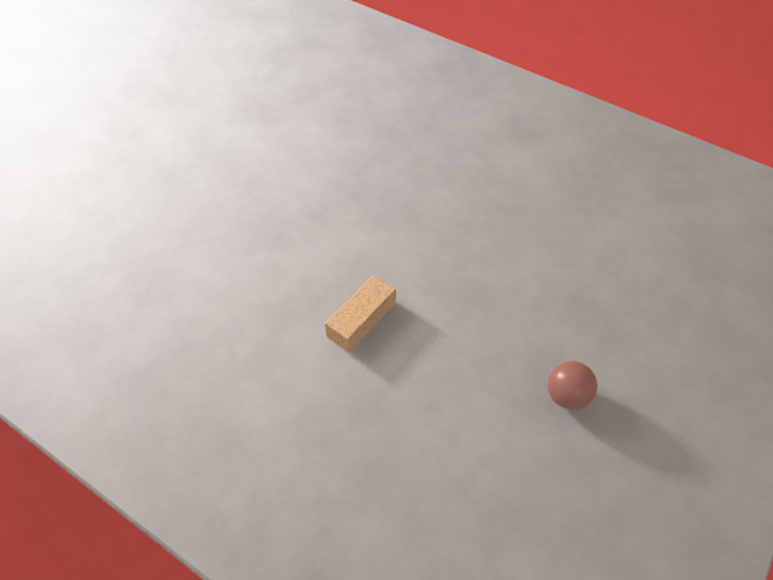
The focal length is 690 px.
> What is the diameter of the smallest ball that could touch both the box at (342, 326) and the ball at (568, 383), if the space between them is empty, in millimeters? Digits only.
162
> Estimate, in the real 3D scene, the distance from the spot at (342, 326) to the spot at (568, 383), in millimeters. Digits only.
206
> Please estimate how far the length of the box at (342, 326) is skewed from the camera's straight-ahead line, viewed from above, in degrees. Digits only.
38
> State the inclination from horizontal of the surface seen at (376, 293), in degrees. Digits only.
0
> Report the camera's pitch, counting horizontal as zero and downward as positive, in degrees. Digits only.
55
